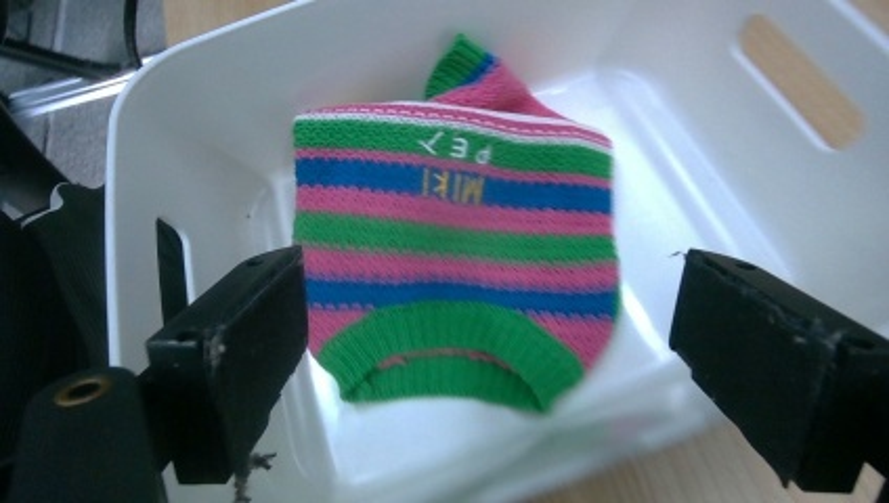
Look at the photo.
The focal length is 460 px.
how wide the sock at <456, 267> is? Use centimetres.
Looks like 15.9cm.
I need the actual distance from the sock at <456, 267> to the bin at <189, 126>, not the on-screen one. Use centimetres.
About 14.3cm, straight-line.
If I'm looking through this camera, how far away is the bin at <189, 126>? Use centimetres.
The camera is 21.4cm from the bin at <189, 126>.
